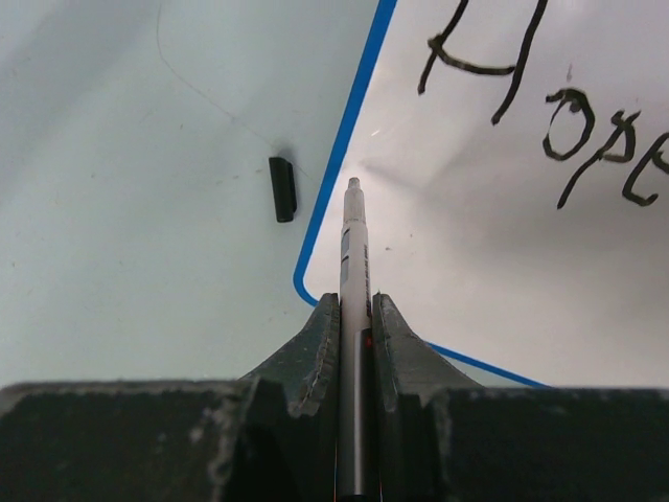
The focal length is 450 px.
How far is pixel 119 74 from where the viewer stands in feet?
1.00

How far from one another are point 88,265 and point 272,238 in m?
0.12

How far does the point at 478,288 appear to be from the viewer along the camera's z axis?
23.0cm

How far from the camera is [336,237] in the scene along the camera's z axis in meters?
0.23

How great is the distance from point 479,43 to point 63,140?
26.7cm

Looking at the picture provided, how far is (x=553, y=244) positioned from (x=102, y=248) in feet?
0.86

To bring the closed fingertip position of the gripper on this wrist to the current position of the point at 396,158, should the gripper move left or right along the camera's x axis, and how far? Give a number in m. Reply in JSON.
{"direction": "right", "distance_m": 0.019}

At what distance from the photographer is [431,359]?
0.09 meters

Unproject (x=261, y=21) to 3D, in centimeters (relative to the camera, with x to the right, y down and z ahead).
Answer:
(-4.9, -15.7, 31.1)

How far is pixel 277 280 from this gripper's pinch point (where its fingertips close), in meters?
0.15

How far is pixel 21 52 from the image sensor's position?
0.999 feet

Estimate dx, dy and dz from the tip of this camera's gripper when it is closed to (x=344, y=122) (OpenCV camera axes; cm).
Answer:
(-0.4, -7.2, 4.0)

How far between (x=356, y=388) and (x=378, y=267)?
0.14 m

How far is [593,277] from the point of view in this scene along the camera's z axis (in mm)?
208

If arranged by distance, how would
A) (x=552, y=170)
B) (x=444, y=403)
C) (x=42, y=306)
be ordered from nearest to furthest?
1. (x=444, y=403)
2. (x=552, y=170)
3. (x=42, y=306)

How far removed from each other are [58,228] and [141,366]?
0.335 ft

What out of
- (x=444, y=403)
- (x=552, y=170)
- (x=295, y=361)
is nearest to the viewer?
(x=444, y=403)

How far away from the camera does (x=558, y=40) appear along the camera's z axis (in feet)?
0.49

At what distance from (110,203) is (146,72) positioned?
0.09 meters

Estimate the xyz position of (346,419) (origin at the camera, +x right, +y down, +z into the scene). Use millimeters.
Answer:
(3, 36, 96)

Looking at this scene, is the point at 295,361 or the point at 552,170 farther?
the point at 552,170

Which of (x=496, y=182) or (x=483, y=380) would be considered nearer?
(x=496, y=182)

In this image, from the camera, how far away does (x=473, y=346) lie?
0.852 ft

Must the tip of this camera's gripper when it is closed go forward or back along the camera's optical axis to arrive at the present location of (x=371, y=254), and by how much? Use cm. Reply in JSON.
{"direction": "forward", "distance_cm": 8.4}

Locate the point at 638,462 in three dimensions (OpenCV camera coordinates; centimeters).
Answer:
(2.1, 1.5, 3.0)

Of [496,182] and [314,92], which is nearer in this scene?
[496,182]

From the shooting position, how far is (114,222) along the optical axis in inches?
11.54
